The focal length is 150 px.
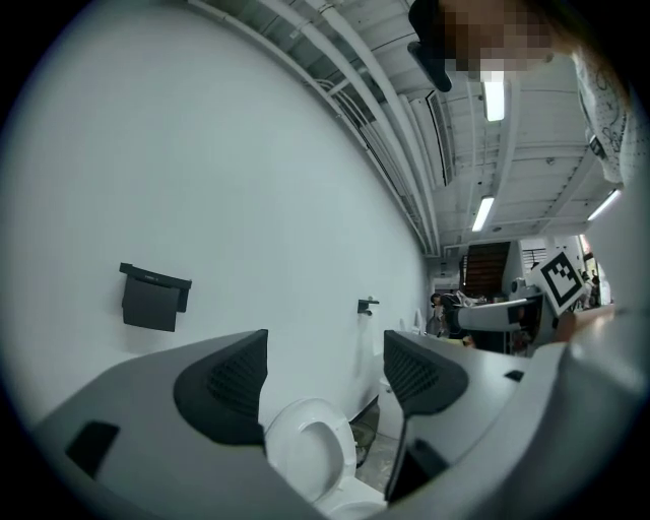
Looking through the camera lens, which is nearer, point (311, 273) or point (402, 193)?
point (311, 273)

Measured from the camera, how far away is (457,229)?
286.6 centimetres

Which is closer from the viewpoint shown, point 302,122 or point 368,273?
point 302,122

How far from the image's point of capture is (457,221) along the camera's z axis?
8.642 ft

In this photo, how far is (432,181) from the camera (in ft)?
5.218

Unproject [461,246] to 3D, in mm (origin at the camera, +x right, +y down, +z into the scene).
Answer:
(3446, -324, 3172)

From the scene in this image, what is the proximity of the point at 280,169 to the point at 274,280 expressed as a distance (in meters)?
0.496

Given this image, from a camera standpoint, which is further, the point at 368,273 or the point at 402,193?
the point at 402,193

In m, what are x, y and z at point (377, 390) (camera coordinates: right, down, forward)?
(0.518, 1.351, 1.243)

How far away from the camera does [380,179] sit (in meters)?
1.668

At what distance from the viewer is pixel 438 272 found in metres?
4.683

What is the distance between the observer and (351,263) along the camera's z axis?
39.89 inches

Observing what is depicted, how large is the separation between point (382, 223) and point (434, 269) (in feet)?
15.153

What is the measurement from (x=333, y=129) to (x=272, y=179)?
84.3 cm

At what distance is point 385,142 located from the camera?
4.072 ft

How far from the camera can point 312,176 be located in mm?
781

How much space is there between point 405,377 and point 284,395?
752mm
